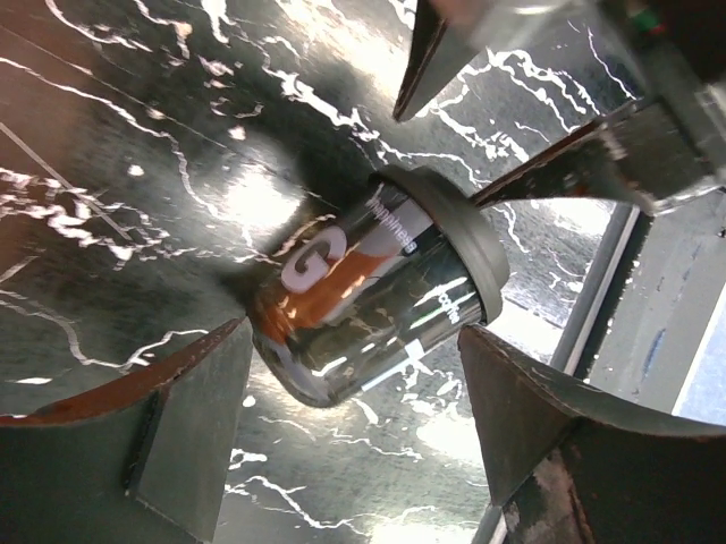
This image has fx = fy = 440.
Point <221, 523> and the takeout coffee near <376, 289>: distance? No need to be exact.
The actual distance between point <221, 523> and the takeout coffee near <376, 289> is close to 17cm.

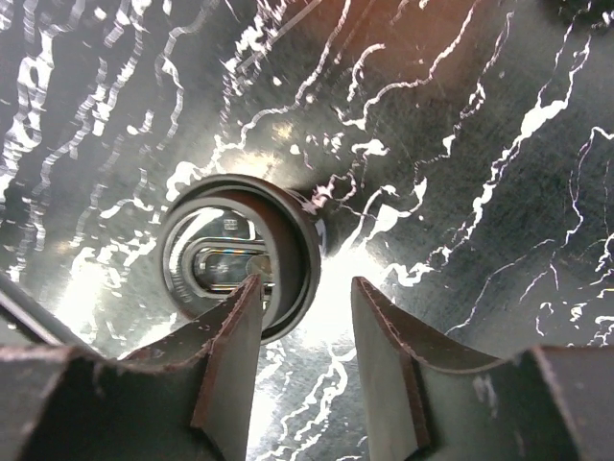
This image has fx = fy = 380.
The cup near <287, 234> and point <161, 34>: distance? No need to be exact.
The actual distance between the cup near <287, 234> and point <161, 34> is close to 21cm.

